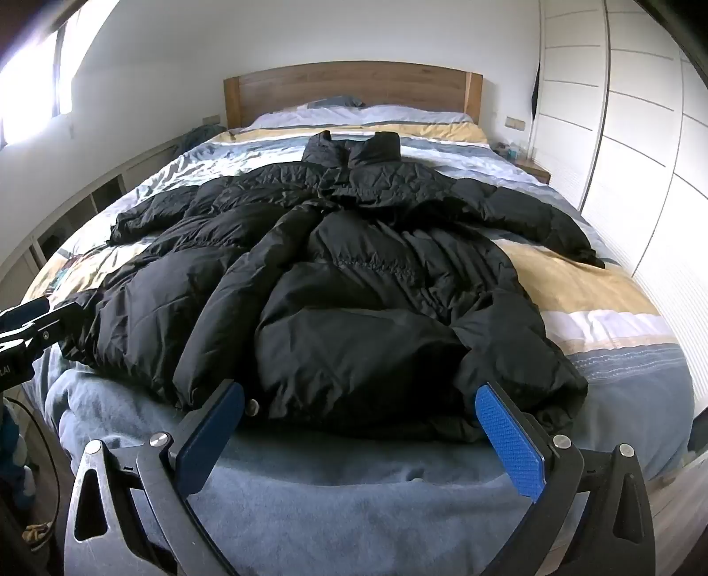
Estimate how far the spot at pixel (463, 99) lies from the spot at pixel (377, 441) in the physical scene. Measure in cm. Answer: 210.8 cm.
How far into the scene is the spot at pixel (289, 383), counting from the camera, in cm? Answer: 16.1 cm.
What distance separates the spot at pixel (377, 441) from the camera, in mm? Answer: 182 mm.
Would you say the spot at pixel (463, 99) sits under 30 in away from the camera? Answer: No.
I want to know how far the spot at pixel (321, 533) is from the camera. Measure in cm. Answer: 12.6 cm.
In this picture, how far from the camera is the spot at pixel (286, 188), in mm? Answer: 467 mm.
